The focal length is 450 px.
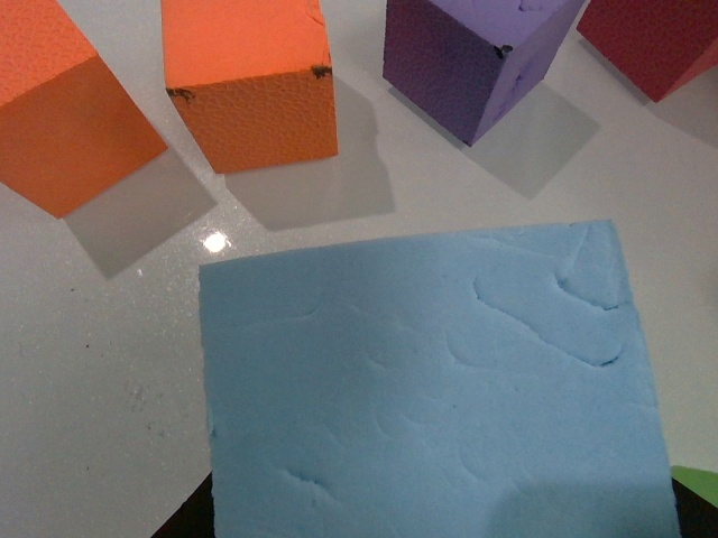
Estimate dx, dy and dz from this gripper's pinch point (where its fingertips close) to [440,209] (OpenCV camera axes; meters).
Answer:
(0.029, -0.053, 0.108)

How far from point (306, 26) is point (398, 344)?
14.4 centimetres

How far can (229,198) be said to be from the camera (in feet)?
0.695

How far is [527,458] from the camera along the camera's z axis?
59 mm

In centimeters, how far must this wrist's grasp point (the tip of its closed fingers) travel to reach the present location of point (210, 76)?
12.1

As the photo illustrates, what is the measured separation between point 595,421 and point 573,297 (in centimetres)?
1.7

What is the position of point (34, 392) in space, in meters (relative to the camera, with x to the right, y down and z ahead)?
(-0.135, 0.049, 0.185)

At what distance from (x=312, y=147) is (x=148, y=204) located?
83 mm

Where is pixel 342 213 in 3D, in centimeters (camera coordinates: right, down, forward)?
(-0.7, -2.9, 20.9)

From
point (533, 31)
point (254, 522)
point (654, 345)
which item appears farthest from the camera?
point (654, 345)

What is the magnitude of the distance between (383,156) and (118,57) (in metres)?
0.152

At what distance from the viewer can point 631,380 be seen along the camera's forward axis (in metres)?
0.061

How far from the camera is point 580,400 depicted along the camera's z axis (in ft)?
0.199

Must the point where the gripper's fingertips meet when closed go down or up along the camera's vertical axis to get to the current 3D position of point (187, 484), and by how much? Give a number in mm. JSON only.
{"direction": "down", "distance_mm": 60}

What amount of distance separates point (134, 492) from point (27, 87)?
6.00 inches

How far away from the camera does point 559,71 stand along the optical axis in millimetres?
235

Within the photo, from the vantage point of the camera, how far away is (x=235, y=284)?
2.62 inches

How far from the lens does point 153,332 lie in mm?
192

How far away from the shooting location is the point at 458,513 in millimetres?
57

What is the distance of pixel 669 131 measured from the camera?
22.4 centimetres

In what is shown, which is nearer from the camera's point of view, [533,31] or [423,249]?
[423,249]

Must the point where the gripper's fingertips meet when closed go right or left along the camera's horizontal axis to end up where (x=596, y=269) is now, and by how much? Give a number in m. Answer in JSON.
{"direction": "right", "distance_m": 0.026}

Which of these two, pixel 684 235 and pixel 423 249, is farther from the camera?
pixel 684 235

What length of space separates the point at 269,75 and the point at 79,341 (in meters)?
0.137

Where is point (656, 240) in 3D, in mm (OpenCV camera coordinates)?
(138, -16, 205)

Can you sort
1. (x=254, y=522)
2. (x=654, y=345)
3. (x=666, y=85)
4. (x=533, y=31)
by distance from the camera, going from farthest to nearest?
(x=666, y=85)
(x=654, y=345)
(x=533, y=31)
(x=254, y=522)
